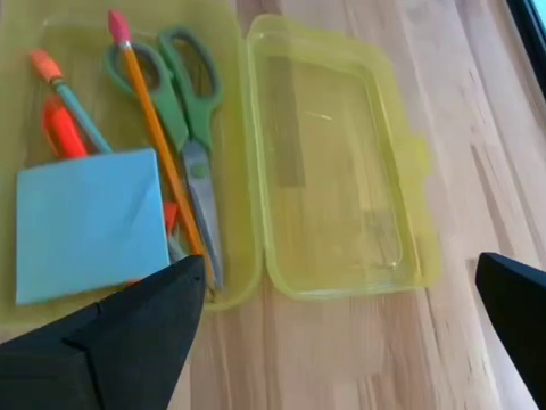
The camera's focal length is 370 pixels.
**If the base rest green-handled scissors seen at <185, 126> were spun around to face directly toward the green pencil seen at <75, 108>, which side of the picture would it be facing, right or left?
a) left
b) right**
a

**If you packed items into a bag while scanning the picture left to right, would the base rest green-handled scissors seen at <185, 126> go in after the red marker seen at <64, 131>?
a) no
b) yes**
b

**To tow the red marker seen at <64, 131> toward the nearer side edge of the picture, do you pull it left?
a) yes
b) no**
a

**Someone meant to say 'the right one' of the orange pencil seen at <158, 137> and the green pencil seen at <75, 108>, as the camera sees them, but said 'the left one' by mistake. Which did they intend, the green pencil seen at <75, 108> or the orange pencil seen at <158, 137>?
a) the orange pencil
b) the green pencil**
a

